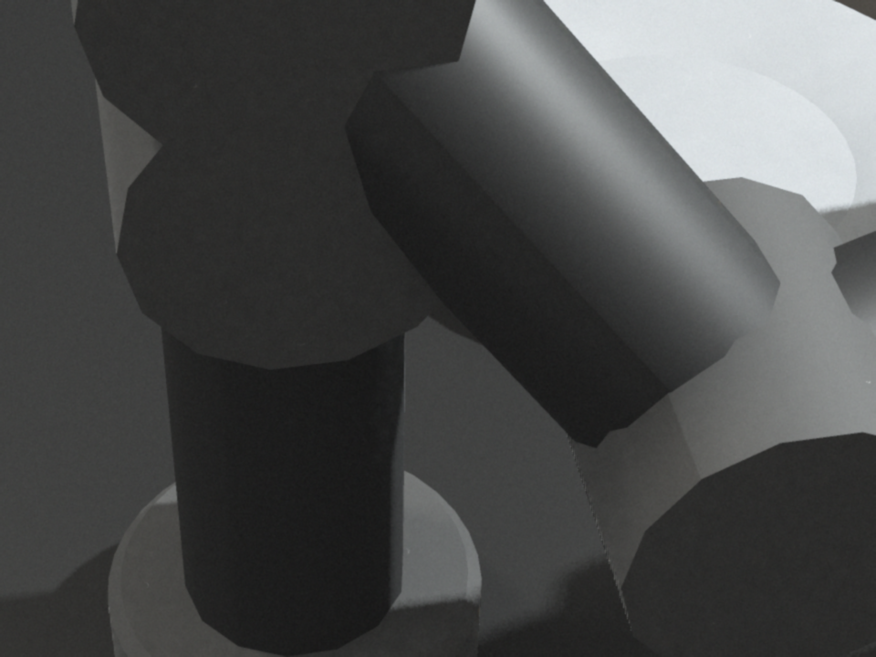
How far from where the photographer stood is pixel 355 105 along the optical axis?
452 millimetres

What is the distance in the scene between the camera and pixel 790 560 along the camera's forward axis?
0.483 m

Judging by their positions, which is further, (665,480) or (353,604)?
(353,604)

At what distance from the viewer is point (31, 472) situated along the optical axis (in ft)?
2.270

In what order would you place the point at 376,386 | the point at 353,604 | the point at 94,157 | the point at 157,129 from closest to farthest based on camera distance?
the point at 157,129 < the point at 376,386 < the point at 353,604 < the point at 94,157

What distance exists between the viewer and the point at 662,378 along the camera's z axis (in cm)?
47.6

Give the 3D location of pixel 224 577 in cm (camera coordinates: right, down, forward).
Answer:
(-5.9, 6.8, 57.9)

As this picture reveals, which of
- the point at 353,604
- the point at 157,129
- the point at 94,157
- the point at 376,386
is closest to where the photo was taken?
the point at 157,129

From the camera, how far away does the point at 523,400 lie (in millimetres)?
721

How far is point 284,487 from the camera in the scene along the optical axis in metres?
0.547

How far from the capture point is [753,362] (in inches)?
18.64

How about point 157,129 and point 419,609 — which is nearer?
point 157,129

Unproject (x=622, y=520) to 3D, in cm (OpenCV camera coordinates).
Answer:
(4.2, 4.3, 47.9)

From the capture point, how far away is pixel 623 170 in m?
0.468

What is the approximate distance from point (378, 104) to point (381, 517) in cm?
15.8

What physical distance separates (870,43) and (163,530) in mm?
389

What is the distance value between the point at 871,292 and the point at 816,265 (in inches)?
0.59

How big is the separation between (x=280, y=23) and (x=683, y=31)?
0.461 metres

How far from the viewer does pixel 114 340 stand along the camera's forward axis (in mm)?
739

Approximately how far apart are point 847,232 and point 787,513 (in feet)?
1.077

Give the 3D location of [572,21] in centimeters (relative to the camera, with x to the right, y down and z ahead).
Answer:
(5.5, -12.6, 87.1)
